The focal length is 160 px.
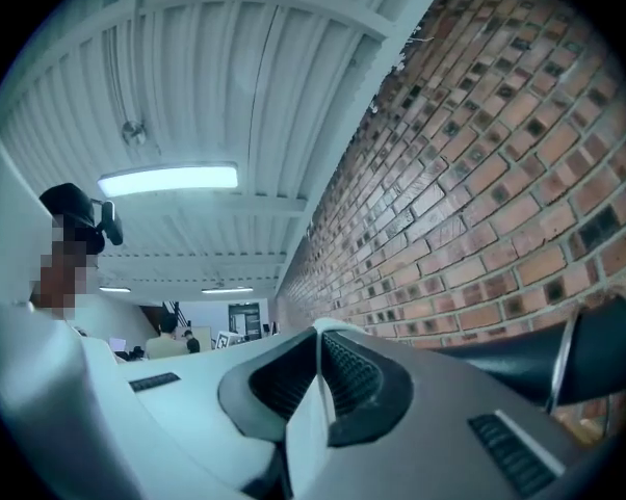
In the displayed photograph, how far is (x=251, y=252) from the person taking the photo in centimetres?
281.2

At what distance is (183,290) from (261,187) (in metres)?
4.025

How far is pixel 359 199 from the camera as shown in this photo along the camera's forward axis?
0.752 m

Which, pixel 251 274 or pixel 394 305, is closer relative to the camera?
pixel 394 305

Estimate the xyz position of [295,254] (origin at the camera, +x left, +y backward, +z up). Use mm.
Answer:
(223, -2035, -55)

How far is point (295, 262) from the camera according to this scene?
2.037 metres

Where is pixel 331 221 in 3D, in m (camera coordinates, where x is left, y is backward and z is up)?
(-0.123, -1.052, 0.191)

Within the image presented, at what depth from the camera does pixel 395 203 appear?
0.535m

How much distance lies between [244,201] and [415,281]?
5.490 feet

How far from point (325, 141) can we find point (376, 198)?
0.942m

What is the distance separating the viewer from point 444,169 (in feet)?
1.129

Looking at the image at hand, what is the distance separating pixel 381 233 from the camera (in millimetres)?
615

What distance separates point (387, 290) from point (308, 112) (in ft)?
4.301

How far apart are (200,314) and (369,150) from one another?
708.4 centimetres

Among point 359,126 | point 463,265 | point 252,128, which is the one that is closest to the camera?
point 463,265

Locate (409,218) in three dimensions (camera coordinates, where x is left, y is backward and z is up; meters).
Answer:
(-0.328, -0.482, 0.108)

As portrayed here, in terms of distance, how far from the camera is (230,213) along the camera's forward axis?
1.549 m

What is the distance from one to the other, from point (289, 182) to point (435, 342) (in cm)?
168.7

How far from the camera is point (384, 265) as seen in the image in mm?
599

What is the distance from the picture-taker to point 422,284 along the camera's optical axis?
0.431 meters

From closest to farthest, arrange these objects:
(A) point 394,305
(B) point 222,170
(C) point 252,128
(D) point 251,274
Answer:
1. (A) point 394,305
2. (B) point 222,170
3. (C) point 252,128
4. (D) point 251,274

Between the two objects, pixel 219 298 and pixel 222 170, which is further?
pixel 219 298

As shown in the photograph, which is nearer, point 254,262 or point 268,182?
point 268,182
